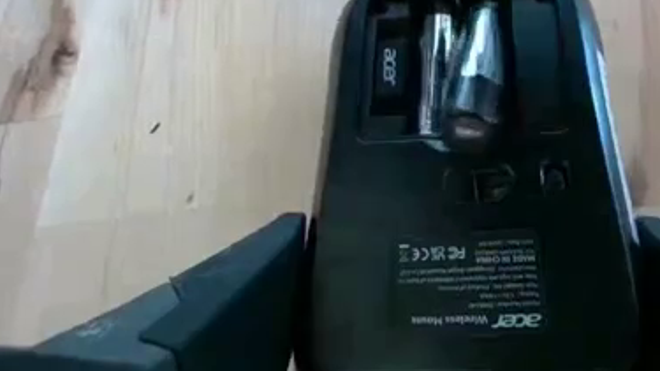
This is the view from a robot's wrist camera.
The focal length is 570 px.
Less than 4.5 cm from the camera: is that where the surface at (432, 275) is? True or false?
False
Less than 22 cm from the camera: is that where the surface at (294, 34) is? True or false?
True
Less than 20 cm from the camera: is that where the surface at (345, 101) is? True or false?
True
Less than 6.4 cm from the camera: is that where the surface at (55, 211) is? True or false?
False
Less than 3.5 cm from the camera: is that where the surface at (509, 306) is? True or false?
False
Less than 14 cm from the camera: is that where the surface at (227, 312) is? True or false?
True
